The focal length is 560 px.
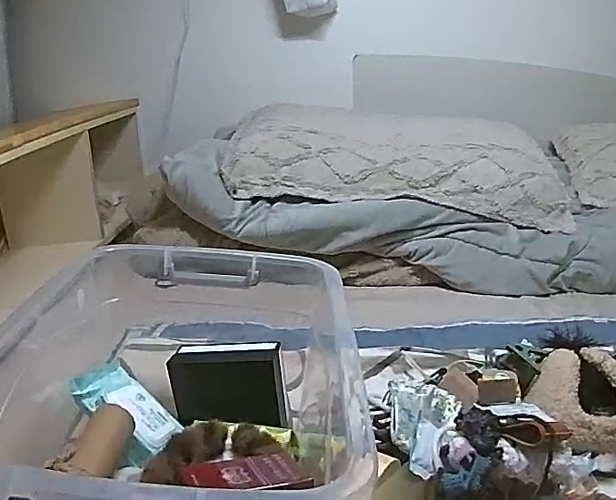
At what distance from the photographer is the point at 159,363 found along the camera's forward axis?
0.688 m

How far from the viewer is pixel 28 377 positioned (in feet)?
1.306

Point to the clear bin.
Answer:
(140, 436)

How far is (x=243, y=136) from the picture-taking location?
3.675 feet

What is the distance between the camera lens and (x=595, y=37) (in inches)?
51.26

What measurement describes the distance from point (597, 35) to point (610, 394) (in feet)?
3.847

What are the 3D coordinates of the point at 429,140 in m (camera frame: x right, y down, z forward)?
(0.245, -0.227, 1.106)

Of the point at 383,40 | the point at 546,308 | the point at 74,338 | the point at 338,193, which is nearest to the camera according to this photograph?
the point at 74,338

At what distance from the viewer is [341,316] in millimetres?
451

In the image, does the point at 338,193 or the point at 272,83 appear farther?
the point at 272,83

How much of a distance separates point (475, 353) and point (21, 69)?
4.464 feet

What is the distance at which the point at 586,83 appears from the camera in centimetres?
133.8

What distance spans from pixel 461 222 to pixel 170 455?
72.7 cm

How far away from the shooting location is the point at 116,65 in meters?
1.364

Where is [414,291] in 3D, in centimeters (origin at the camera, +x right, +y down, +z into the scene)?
(19.2, 7.2, 99.1)

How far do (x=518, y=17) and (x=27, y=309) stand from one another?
135.5 cm

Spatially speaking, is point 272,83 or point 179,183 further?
point 272,83

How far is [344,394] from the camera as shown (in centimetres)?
33.4

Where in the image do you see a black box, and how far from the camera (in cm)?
[226, 383], 55.3 cm
